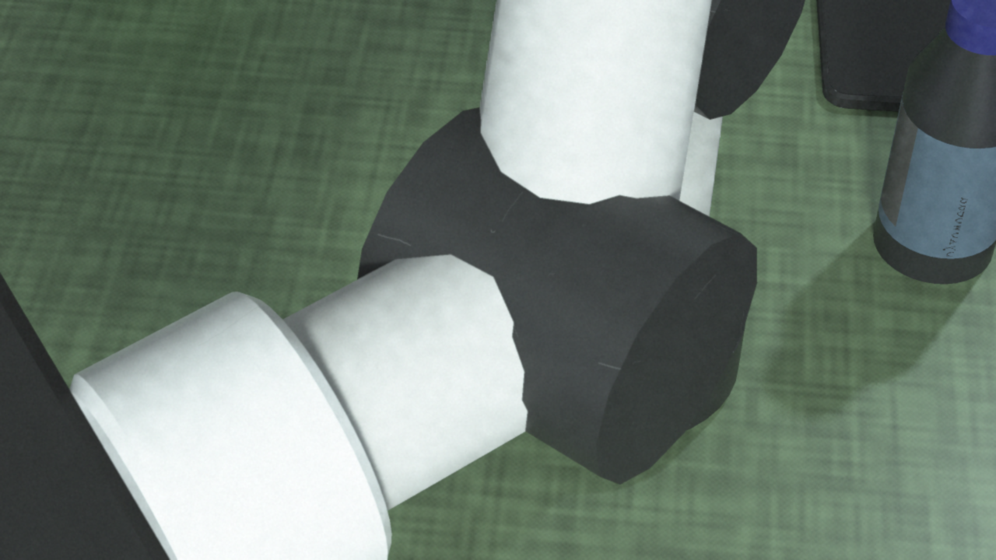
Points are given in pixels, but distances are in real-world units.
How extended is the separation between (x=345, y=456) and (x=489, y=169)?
0.083 m

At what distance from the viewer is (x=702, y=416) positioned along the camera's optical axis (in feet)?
2.526

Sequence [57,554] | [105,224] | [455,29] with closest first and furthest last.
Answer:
[57,554]
[105,224]
[455,29]

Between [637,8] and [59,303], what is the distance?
0.398 metres

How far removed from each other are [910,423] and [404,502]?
0.646 ft

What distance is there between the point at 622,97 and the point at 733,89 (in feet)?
0.604

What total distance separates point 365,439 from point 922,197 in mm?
399

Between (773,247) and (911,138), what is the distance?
8.2 cm

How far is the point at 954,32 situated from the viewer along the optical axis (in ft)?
2.500

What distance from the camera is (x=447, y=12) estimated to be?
950 mm

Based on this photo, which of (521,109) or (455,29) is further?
(455,29)

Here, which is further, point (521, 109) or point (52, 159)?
point (52, 159)

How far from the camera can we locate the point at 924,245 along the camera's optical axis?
2.689 feet

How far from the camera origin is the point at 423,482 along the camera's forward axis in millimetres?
483

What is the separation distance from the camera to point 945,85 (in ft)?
2.529

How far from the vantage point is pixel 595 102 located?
1.584ft

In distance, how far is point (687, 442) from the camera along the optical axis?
0.770 metres

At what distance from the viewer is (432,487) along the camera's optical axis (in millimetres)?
753

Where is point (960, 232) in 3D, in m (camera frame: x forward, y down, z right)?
(0.811, -0.019, 0.185)

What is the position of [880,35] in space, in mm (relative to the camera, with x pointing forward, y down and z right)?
(932, -112, 175)

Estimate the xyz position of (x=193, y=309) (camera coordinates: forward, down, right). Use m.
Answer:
(0.813, 0.012, -0.122)

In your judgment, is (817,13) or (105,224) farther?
(817,13)

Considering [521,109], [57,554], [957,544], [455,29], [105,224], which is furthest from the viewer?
[455,29]
